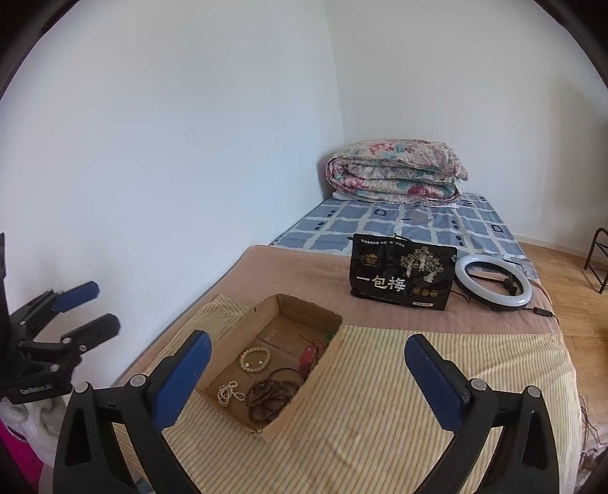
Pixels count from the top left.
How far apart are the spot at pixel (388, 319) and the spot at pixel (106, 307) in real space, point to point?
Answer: 61.8 cm.
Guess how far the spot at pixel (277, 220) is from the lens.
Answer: 93.2 cm.
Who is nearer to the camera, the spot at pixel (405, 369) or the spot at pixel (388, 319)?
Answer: The spot at pixel (405, 369).
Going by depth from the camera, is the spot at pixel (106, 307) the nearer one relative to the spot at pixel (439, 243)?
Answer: Yes.
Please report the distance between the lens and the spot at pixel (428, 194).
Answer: 103.1 cm.
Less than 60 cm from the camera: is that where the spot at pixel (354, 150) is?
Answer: No.
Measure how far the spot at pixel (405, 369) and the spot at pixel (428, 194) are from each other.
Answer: 97.1 cm.
